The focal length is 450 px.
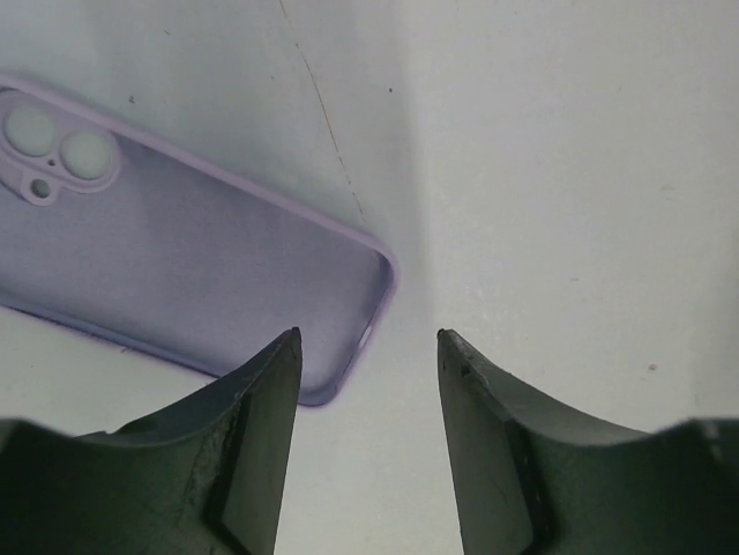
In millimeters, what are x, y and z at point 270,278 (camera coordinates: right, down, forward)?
(-40, -1, 175)

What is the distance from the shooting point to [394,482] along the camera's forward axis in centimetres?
21.3

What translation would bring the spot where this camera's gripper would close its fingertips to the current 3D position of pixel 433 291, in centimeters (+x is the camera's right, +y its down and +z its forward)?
(2.7, -1.3, 3.8)

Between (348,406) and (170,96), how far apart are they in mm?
138

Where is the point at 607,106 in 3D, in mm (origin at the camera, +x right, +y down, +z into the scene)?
(92, -68, 176)

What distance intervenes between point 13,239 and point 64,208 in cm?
2.1

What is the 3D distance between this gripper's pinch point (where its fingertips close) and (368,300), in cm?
3.6

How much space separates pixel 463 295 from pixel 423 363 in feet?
0.114

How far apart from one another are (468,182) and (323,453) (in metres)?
0.133

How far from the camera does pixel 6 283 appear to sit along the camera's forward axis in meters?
0.160

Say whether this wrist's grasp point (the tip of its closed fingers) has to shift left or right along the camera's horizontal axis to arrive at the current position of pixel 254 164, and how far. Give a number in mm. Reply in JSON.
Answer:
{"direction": "left", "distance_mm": 41}

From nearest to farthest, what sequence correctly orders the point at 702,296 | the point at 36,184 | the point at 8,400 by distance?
the point at 36,184
the point at 8,400
the point at 702,296

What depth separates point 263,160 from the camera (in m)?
0.162

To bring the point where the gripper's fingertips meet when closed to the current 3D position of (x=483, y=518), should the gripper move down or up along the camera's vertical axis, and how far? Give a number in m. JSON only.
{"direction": "down", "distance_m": 0.029}

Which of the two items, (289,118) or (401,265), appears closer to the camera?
(289,118)

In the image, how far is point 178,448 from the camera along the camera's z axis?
57 millimetres

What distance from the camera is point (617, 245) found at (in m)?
0.195

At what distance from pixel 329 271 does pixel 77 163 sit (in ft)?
0.309

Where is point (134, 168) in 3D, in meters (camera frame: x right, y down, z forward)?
(-0.083, -0.039, 0.155)

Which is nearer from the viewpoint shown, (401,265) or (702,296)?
(401,265)

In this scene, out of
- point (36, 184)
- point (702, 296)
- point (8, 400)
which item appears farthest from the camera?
point (702, 296)

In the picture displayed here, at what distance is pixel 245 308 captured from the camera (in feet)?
0.580

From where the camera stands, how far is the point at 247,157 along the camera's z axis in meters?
0.161

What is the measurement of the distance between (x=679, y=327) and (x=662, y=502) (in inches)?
8.35

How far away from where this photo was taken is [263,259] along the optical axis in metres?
0.172

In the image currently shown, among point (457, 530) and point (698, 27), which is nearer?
point (698, 27)

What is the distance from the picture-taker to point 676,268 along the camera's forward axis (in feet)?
0.667
